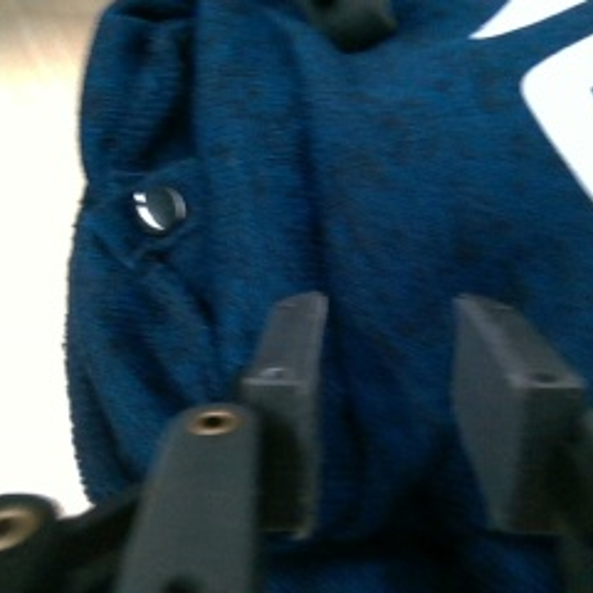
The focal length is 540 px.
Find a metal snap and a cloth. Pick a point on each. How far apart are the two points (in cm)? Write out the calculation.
Metal snap: at (159, 208), depth ≈ 14.5 cm
Cloth: at (406, 159), depth ≈ 14.7 cm
Difference in the image plane ≈ 6.8 cm
Depth difference = 14.7 - 14.5 = 0.2 cm
Straight-line distance = sqrt(difference in the image plane^2 + depth difference^2) = sqrt(6.8^2 + 0.2^2) = 6.8 cm
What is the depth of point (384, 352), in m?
0.118
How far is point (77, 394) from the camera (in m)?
0.124
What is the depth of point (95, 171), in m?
0.160
